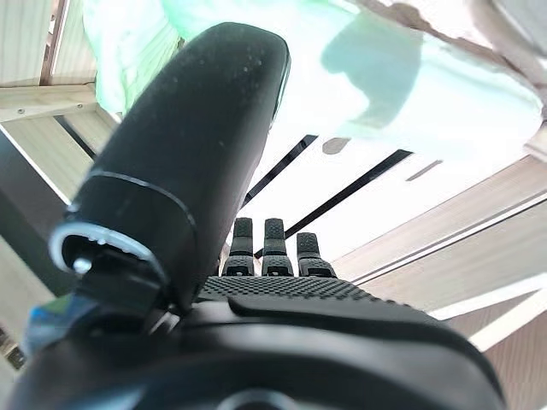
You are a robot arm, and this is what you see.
Operator: Let me know the depth of the spot at (99, 126). Tell me briefly.
Robot: Estimated at 365 mm.
